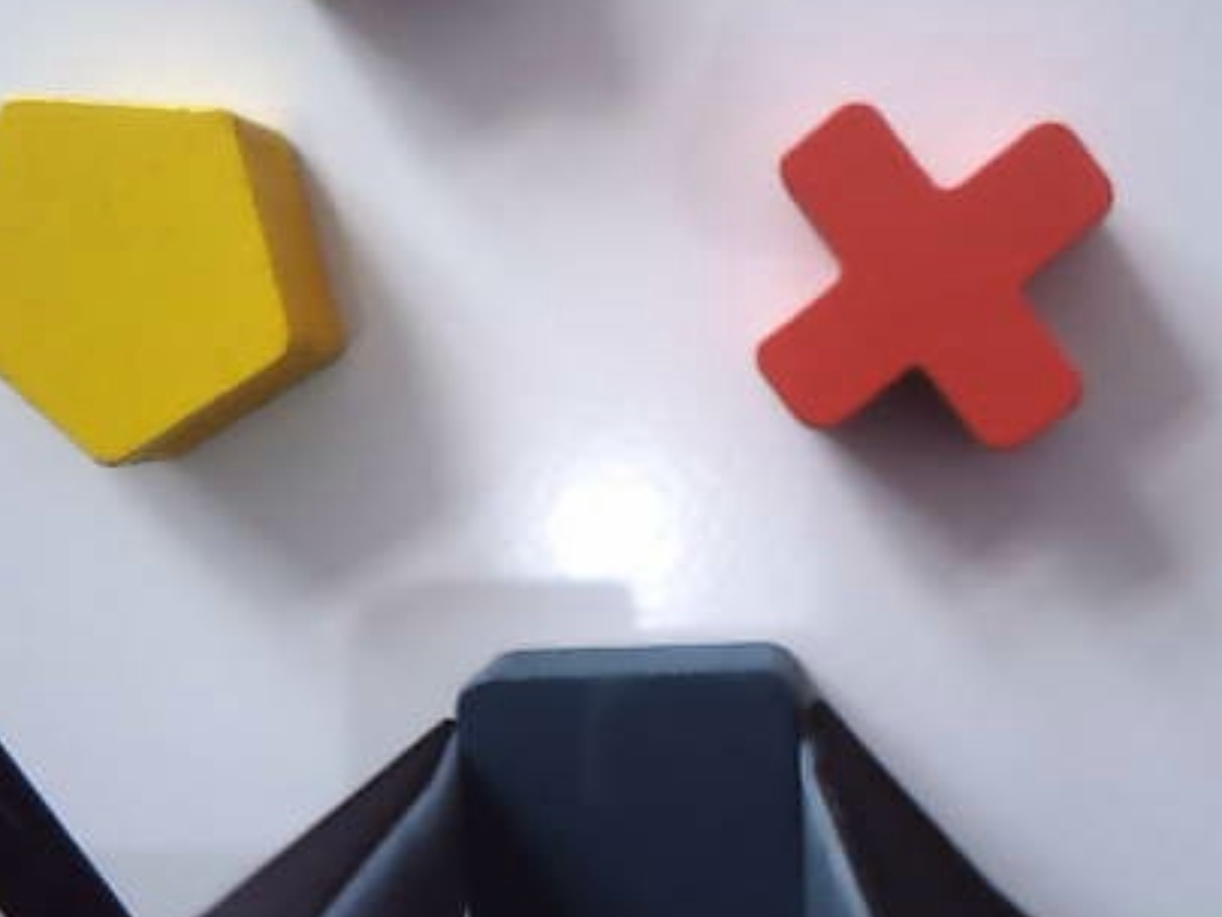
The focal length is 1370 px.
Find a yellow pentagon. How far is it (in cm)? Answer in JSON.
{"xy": [137, 282], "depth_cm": 13.0}
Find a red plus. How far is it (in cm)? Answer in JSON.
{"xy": [933, 260], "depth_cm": 12.0}
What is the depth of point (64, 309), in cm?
13.1
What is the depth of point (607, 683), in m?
0.117
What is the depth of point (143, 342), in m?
0.130
